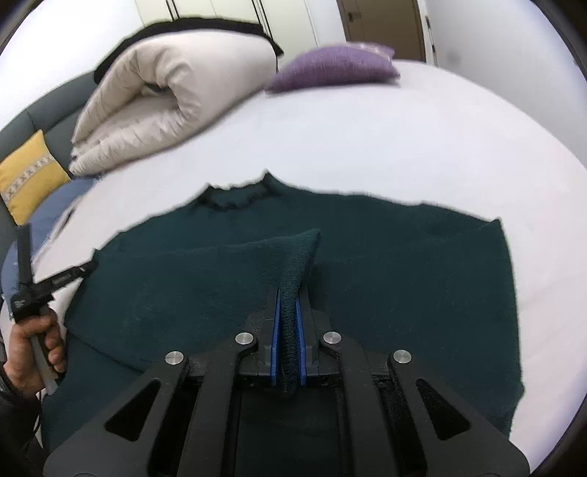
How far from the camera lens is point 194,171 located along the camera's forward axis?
382 mm

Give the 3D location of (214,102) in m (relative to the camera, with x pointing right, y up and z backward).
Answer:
(-0.197, 0.355, -0.510)

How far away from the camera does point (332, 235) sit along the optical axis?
19.5 centimetres

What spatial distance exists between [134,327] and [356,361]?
0.703 ft

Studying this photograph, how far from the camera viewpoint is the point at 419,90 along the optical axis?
1.473 ft

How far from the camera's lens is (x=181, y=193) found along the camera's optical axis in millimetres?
339

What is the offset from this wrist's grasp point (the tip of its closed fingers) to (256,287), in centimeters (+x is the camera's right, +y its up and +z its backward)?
(-2.5, -0.3, -3.9)

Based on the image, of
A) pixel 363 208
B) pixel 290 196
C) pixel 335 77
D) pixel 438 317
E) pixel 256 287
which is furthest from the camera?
pixel 335 77

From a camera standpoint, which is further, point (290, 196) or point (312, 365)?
point (290, 196)

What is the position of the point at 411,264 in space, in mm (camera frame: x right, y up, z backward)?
(92, -22, -151)

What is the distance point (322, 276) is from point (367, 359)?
0.321ft

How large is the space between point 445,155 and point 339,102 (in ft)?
1.036

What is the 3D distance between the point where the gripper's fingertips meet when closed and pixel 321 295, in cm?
3.6

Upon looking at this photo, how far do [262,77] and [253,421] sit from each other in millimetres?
1027

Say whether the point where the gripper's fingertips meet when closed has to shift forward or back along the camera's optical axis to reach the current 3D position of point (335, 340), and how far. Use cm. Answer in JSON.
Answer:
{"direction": "back", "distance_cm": 5.1}

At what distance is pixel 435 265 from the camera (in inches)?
5.66

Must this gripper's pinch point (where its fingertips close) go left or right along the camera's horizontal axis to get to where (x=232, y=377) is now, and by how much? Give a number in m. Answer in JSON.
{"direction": "left", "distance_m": 0.018}

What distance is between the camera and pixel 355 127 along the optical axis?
35.2 cm

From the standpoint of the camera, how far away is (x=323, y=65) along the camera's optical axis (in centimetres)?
54.0

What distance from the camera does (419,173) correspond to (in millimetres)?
234

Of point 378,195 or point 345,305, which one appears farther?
point 378,195

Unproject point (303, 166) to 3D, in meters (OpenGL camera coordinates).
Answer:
(0.020, 0.094, -0.300)

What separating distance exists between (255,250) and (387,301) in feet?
0.377

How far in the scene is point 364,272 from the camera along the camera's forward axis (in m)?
0.160

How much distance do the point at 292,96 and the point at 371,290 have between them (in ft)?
2.055

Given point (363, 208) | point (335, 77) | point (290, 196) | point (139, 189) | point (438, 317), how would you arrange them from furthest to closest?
point (335, 77) > point (139, 189) > point (290, 196) > point (363, 208) > point (438, 317)

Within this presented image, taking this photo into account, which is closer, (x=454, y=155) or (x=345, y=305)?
(x=345, y=305)
